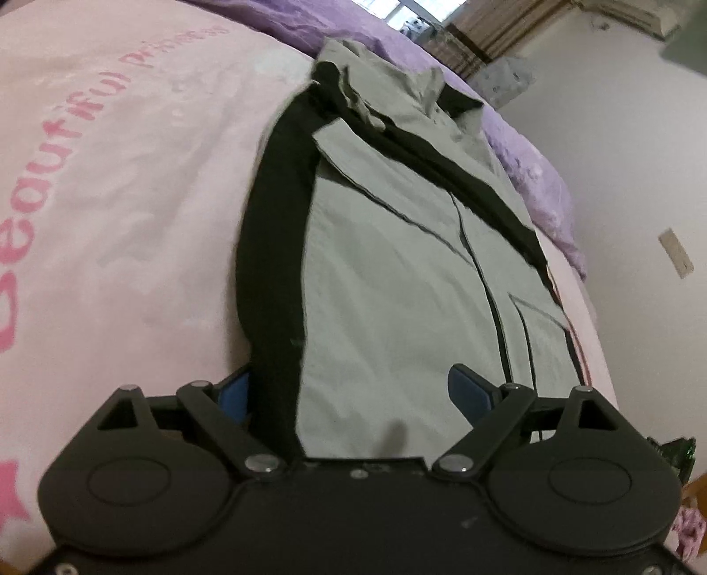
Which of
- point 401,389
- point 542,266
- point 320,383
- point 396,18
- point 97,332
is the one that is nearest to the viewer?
point 97,332

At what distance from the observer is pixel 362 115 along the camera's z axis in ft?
1.183

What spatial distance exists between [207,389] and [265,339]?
0.054 meters

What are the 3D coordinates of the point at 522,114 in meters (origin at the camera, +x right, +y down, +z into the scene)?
(1.223, -1.333, 2.053)

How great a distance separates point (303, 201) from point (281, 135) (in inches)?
2.84

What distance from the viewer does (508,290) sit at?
1.226 feet

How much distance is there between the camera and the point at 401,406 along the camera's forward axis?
7.34 inches

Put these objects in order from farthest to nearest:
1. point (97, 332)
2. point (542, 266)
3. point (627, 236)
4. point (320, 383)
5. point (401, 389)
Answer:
point (627, 236), point (542, 266), point (401, 389), point (320, 383), point (97, 332)

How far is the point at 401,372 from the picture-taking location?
0.201 meters

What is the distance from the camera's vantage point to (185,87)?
0.713 ft

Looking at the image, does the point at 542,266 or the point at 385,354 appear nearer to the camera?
the point at 385,354

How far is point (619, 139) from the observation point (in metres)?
1.364

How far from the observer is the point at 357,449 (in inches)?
6.03

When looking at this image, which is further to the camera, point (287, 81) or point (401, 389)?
point (287, 81)

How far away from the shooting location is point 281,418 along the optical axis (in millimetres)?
126

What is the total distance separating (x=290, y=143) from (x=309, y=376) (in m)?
0.184

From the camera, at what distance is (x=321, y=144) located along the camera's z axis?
265 millimetres

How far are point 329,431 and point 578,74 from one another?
9.061 feet

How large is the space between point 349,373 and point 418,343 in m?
0.067

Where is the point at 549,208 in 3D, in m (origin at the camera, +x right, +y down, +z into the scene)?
(0.514, -0.221, 0.784)

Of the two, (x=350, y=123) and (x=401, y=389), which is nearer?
(x=401, y=389)

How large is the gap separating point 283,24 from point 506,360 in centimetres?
55.6

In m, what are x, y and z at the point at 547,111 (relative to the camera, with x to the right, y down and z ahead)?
(1.341, -1.285, 1.859)
